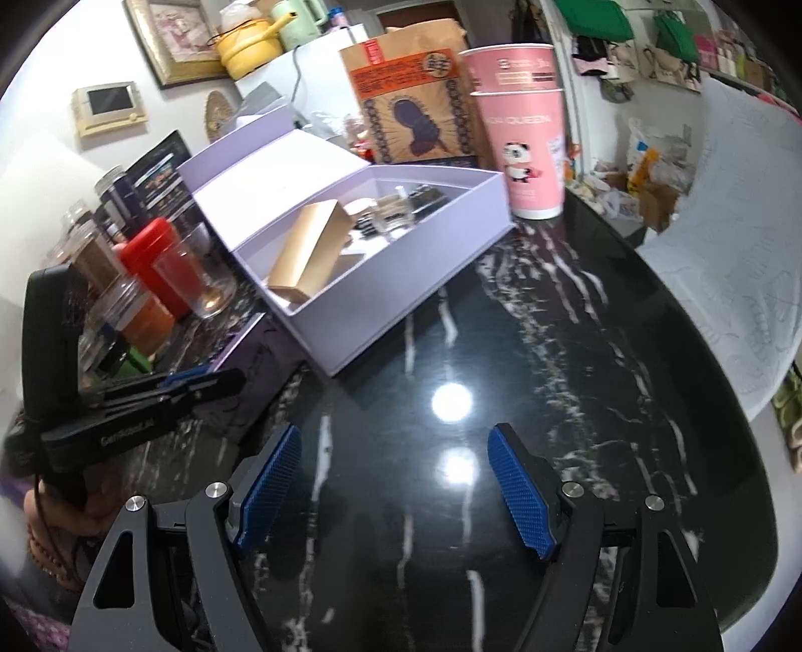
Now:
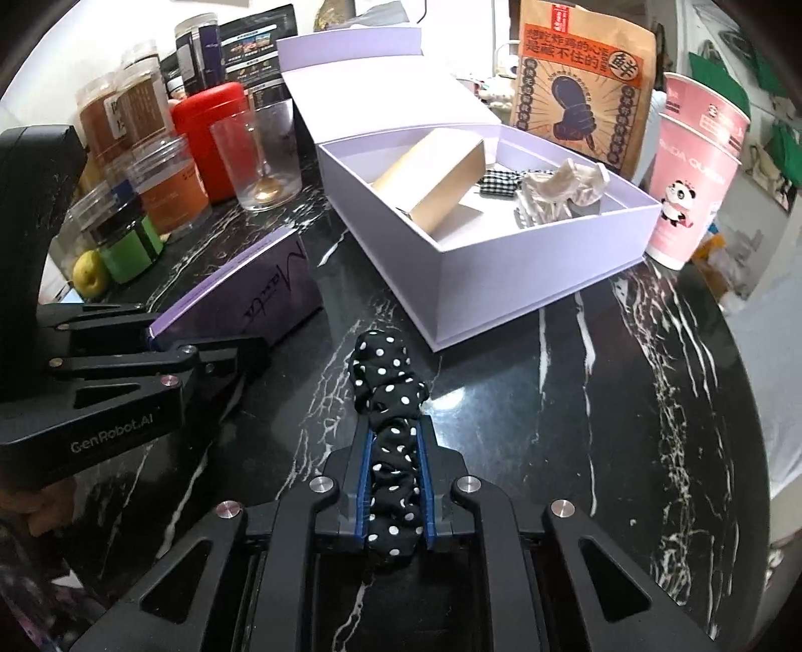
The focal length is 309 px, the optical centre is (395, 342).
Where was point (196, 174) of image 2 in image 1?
[157, 302]
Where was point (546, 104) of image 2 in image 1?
[395, 131]
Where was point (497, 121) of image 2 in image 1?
[367, 164]
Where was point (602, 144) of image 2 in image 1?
[452, 142]
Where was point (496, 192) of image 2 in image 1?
[375, 230]
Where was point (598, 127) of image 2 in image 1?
[442, 130]
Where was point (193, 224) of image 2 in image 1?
[169, 341]
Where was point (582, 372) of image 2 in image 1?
[443, 349]
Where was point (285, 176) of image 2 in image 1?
[223, 281]
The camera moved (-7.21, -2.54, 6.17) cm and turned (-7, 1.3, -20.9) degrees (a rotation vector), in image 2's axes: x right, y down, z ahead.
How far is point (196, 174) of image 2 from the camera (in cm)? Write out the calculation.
Match in image 1: (157, 302)
Lens distortion: too large to triangulate
Depth ≈ 26.0 cm
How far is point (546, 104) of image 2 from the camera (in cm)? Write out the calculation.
Match in image 1: (395, 131)
Lens distortion: too large to triangulate
Depth ≈ 24.0 cm
